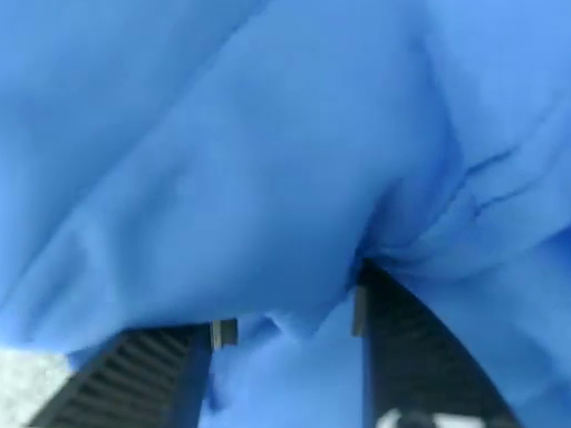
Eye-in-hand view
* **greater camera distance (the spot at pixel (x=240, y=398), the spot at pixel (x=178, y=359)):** spot at pixel (x=240, y=398)
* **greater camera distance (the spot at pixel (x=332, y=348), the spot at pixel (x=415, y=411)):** spot at pixel (x=332, y=348)
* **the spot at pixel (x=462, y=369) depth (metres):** 0.093
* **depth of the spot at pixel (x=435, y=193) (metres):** 0.110
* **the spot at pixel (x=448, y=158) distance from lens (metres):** 0.108
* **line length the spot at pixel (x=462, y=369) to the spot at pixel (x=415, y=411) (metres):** 0.015
